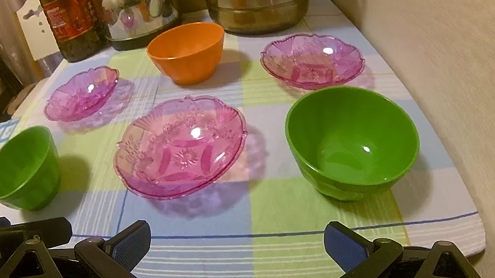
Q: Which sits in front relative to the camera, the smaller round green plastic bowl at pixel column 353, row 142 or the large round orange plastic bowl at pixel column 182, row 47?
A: The smaller round green plastic bowl
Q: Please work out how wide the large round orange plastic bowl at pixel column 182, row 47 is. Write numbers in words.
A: Thirteen centimetres
